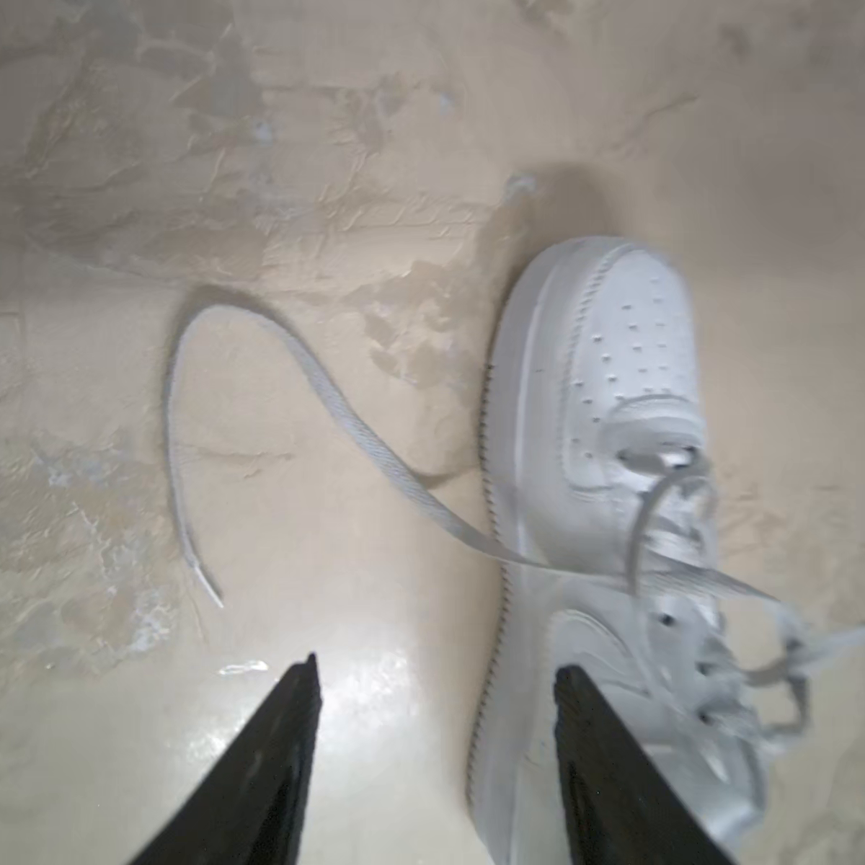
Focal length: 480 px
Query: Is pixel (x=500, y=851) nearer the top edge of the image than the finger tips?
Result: No.
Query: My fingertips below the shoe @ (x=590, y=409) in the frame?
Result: Yes.
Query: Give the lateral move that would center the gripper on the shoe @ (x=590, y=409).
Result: Looks like 5.9 centimetres right.
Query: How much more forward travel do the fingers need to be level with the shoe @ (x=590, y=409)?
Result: Something like 9.7 centimetres.
